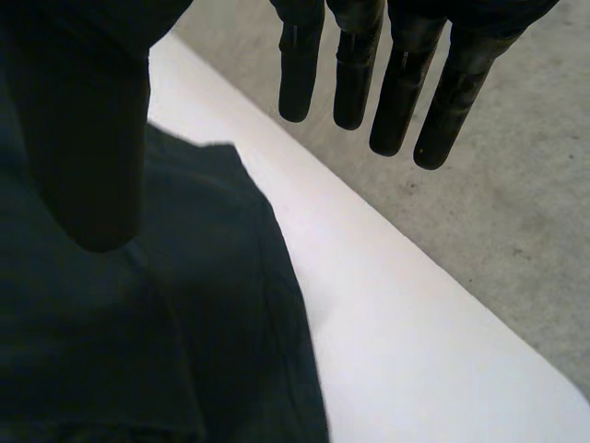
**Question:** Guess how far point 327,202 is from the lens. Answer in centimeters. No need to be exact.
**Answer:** 58 cm

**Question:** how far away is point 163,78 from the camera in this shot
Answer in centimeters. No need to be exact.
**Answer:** 58 cm

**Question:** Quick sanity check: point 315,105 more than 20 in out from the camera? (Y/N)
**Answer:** Y

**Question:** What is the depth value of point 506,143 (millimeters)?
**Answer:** 570 mm

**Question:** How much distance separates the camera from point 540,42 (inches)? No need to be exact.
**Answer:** 21 in

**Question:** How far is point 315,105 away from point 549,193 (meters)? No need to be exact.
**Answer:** 0.42 m

